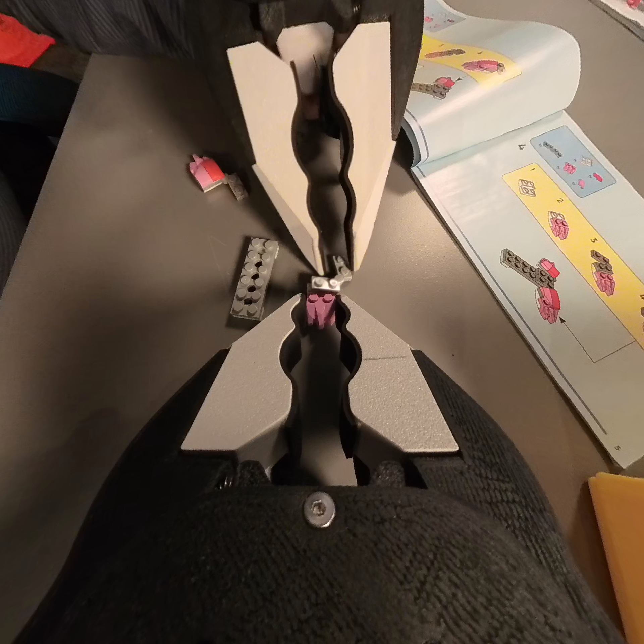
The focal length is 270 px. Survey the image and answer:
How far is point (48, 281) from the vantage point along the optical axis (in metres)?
0.158

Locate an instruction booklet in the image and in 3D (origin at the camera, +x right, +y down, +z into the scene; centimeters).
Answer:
(522, 244), at (12.3, -4.8, 16.6)

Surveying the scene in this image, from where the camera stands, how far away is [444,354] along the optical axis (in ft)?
0.481

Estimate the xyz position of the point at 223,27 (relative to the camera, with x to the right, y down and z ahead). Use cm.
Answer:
(-3.9, -11.5, 10.6)

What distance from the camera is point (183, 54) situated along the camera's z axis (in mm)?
215

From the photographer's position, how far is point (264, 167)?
126 millimetres

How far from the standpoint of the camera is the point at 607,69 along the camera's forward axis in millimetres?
212

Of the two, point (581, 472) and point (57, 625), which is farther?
point (581, 472)

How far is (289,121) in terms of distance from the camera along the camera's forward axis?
0.119 m

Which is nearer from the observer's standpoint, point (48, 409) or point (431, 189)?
point (48, 409)

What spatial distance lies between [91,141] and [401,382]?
258 mm

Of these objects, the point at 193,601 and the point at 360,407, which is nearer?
the point at 193,601

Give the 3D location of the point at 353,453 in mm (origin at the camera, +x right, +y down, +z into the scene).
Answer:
(9, 37, 76)

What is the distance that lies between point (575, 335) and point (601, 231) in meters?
0.075

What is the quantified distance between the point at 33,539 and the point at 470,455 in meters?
0.186

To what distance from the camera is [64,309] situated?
0.502 feet

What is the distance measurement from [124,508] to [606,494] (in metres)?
0.156

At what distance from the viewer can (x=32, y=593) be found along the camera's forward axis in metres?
0.115
